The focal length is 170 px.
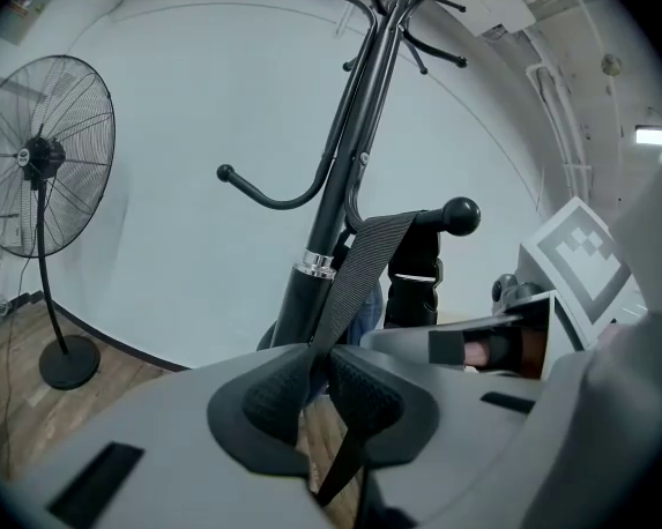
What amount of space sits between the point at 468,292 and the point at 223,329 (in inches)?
71.73

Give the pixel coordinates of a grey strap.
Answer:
(365,261)

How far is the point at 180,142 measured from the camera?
490mm

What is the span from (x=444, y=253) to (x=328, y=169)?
1.191 m

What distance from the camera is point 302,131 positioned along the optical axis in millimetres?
633

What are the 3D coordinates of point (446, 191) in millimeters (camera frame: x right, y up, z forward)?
(741, 463, 961)

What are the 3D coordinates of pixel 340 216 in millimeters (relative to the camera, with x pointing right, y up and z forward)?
(10, 51, 182)

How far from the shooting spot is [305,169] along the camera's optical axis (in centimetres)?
68.1

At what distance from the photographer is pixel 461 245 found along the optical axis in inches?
44.50

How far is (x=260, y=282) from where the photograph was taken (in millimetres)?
744

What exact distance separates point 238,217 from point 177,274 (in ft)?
1.261

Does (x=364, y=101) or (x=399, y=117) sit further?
(x=399, y=117)

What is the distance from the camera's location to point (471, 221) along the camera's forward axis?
82 millimetres

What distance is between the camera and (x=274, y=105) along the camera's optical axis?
567mm

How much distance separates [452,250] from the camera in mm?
1105

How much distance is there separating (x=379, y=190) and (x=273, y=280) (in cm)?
67.0

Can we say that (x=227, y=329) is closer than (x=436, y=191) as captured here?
Yes

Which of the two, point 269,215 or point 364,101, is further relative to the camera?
point 269,215
